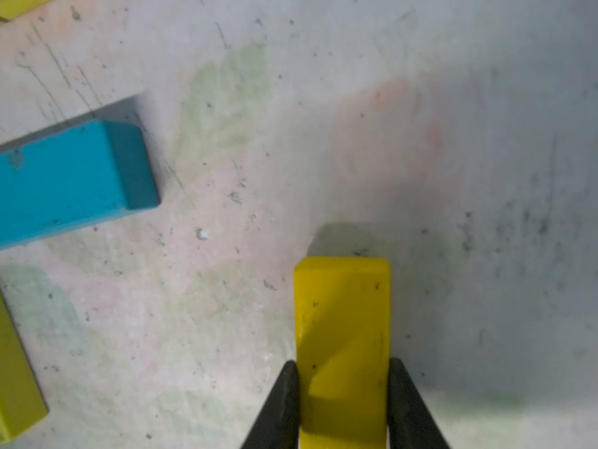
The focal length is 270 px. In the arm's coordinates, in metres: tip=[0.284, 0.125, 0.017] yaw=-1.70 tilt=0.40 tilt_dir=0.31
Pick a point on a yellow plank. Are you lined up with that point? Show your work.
Yellow plank: pixel (341, 321)
Where the gripper would land: (337, 370)
Offset right in the image ≈ 0.002 m
Offset up in the image ≈ 0.021 m
Image right, in the arm's axes = (cos(yaw), sin(yaw)) = (cos(-1.70), sin(-1.70)) = (-0.129, -0.992)
Image up, in the arm's axes = (-sin(yaw), cos(yaw)) = (0.992, -0.129)
Move = offset right * image right + offset up * image up = 0.002 * (-0.129, -0.992) + 0.021 * (0.992, -0.129) = (0.021, -0.005) m
New position = tip + move = (0.284, 0.125) + (0.021, -0.005) = (0.305, 0.120) m
Distance to move = sqrt(0.021^2 + (-0.005)^2) = 0.022 m
Lined up (within 0.02 m)? 0.022 >= 0.02, so no
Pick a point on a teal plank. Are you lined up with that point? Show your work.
Teal plank: pixel (42, 186)
Where the gripper would land: (337, 370)
Offset right in the image ≈ -0.105 m
Offset up in the image ≈ 0.059 m
Image right, in the arm's axes = (cos(yaw), sin(yaw)) = (cos(-1.70), sin(-1.70)) = (-0.129, -0.992)
Image up, in the arm's axes = (-sin(yaw), cos(yaw)) = (0.992, -0.129)
Move = offset right * image right + offset up * image up = -0.105 * (-0.129, -0.992) + 0.059 * (0.992, -0.129) = (0.072, 0.097) m
New position = tip + move = (0.284, 0.125) + (0.072, 0.097) = (0.356, 0.222) m
Distance to move = sqrt(0.072^2 + 0.097^2) = 0.121 m
Lined up (within 0.02 m)? 0.121 >= 0.02, so no
